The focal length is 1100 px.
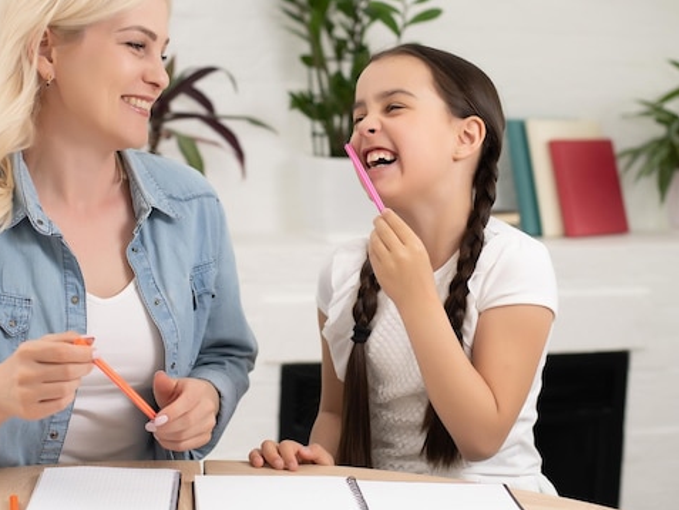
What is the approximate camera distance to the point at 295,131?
9.17 ft

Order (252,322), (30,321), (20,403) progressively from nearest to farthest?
(20,403) → (30,321) → (252,322)

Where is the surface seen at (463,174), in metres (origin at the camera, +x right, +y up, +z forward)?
(0.19, 0.12, 1.71)

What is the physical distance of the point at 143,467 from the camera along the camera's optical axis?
4.36 ft

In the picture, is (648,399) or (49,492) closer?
(49,492)

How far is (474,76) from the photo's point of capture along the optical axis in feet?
5.62

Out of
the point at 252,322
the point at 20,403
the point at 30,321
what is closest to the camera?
the point at 20,403

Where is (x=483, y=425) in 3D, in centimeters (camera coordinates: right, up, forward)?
(20, -23, 150)

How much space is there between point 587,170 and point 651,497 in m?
0.90

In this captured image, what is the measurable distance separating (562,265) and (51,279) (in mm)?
1649

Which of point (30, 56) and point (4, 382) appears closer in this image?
point (4, 382)

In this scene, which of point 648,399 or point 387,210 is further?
point 648,399

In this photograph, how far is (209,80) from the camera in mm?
2702

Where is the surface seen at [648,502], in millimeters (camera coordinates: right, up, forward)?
(833, -666, 2988)

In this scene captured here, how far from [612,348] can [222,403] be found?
5.26 feet

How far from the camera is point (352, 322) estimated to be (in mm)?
1742

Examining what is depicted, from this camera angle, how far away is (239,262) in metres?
2.55

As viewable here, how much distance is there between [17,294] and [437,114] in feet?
2.20

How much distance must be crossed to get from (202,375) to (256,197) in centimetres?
127

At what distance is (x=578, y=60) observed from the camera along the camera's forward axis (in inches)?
120

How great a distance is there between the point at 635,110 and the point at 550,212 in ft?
1.50

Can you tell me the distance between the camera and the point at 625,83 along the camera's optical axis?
311 centimetres

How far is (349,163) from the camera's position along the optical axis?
8.37 feet
